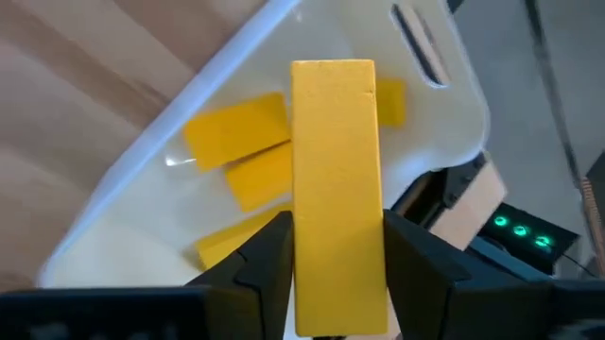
Which image direction, left or right, takes a centred tool away from the glossy white plastic tray at [161, 204]?
1: right
2: left
1: right
The glossy white plastic tray at [161, 204] sits toward which compass direction, west or east, if this photo was taken with the camera level and looking south?
1: east
2: west
1: east
